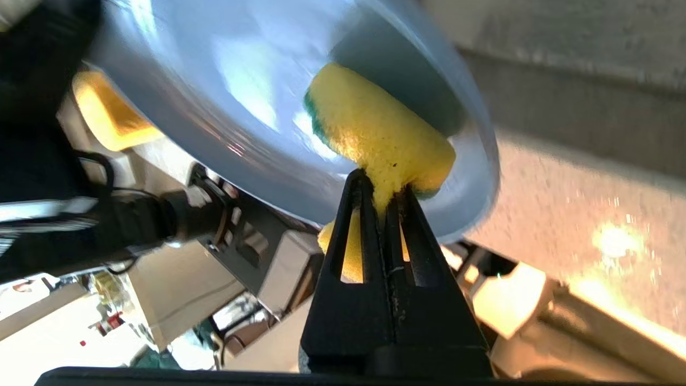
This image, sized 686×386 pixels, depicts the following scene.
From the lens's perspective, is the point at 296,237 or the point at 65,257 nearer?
the point at 65,257

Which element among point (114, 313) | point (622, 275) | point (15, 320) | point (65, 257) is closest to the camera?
point (622, 275)

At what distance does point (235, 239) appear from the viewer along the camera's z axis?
1.887 ft

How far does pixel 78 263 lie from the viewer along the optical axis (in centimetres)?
38.0

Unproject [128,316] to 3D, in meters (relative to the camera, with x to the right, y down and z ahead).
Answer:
(-0.961, 0.552, 1.546)

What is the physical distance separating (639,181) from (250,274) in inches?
19.66

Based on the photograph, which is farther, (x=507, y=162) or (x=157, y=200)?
(x=157, y=200)

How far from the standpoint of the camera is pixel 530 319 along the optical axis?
1.045m

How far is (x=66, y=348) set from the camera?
3.144m

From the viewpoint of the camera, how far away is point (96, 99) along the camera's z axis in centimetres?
178.8

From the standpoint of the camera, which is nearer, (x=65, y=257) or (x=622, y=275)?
(x=622, y=275)

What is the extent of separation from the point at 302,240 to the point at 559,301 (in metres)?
1.109

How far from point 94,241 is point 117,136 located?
176.5cm

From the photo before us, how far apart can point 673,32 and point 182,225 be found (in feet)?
1.971

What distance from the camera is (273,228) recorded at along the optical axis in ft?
1.722

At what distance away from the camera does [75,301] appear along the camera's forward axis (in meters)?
3.269

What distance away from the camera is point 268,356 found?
319mm

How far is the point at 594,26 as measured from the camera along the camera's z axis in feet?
1.131

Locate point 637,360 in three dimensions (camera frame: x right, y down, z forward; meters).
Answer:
(0.943, 0.536, 1.106)

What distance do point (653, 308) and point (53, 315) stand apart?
4180mm

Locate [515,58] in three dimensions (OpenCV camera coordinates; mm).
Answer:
(197, -153, 396)

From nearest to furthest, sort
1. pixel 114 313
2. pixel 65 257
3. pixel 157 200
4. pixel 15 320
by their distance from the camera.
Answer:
pixel 65 257 < pixel 157 200 < pixel 114 313 < pixel 15 320

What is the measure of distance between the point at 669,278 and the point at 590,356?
1.191 metres
